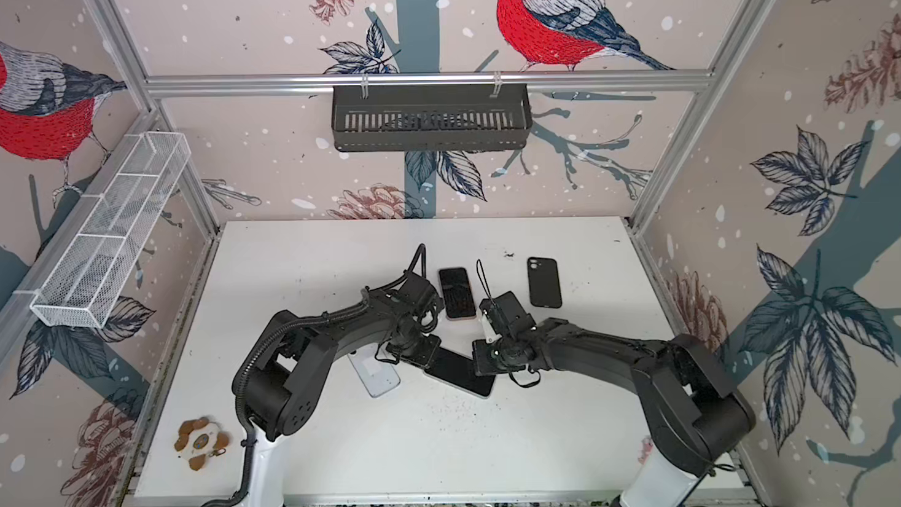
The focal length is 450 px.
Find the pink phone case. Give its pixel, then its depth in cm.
(459, 298), 108.5 cm
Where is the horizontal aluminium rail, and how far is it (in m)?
(435, 80), 0.972 m
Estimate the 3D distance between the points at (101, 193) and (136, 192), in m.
0.09
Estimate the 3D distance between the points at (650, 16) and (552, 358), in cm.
71.0
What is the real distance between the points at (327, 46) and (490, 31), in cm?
33.4
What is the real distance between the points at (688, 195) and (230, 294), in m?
1.12
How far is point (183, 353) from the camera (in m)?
0.99
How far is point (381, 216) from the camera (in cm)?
126.3
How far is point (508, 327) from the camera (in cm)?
76.0
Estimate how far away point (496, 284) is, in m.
1.10
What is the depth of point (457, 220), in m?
1.26
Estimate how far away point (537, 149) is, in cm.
109.9
